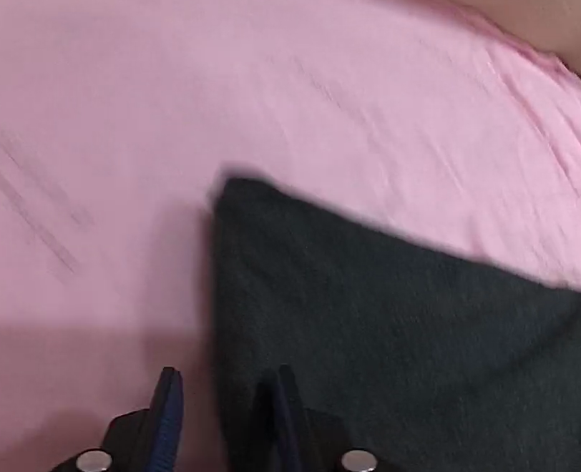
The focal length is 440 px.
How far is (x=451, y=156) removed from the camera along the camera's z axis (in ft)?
1.056

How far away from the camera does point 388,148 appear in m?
0.296

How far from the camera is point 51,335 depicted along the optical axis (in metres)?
0.140

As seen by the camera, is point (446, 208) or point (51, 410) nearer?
point (51, 410)

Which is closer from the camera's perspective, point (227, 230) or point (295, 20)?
point (227, 230)

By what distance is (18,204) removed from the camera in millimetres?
170

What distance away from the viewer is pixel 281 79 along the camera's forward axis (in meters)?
0.308

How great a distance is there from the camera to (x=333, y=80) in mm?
333

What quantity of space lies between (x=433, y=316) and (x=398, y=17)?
418 millimetres

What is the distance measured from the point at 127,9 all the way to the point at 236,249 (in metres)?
0.267

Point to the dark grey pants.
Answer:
(445, 357)

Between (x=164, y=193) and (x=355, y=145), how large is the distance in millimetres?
137

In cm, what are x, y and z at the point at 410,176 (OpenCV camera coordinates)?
(8.1, -4.0, 28.4)

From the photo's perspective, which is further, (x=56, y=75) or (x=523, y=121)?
(x=523, y=121)

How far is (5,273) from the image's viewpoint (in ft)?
0.485

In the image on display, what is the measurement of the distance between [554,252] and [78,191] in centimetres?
32.8

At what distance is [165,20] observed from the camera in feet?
1.056

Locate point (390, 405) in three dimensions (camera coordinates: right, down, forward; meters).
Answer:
(0.040, 0.065, 0.159)
